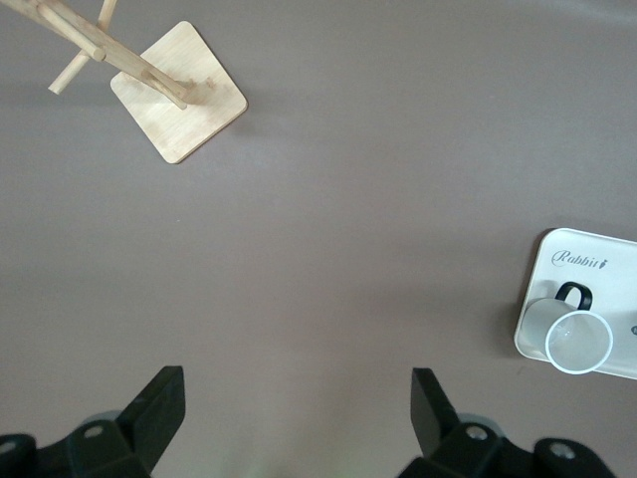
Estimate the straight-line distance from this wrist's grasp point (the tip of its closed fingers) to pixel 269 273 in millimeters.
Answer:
481

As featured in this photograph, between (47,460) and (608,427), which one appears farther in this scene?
(608,427)

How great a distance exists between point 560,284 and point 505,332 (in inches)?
4.64

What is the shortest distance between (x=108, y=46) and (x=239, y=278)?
1.212 ft

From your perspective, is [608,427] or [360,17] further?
[608,427]

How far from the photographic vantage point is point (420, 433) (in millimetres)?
137

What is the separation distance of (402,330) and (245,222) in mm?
316

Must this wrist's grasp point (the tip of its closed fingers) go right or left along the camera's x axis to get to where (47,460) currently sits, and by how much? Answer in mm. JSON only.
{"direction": "left", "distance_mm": 61}

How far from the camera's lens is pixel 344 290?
2.095 feet

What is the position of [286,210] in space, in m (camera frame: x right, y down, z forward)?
(-0.057, -0.053, 0.625)

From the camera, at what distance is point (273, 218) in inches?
24.69

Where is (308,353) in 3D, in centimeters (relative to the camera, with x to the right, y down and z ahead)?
(-2.3, 18.6, 65.5)

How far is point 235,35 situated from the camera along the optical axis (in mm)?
592

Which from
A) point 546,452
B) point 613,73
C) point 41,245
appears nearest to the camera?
point 546,452

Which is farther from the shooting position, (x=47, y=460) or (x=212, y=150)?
(x=212, y=150)

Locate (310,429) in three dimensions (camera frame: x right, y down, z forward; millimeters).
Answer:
(-20, 327, 673)

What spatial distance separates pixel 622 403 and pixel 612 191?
360 mm

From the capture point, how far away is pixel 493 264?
62.6 cm

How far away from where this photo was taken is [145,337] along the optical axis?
661 millimetres

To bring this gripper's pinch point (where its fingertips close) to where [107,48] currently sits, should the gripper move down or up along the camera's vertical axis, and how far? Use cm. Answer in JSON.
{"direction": "up", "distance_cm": 26.3}

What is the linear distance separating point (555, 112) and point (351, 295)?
0.428 meters

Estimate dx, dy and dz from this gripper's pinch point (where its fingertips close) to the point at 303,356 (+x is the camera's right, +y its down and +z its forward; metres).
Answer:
(-0.021, 0.130, 0.492)

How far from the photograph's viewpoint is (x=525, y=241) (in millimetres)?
619

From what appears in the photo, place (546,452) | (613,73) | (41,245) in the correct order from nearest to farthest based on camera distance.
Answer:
(546,452)
(613,73)
(41,245)

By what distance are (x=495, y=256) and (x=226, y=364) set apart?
0.485m

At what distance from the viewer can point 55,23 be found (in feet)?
0.988

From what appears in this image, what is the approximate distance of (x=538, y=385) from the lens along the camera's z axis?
2.132 feet
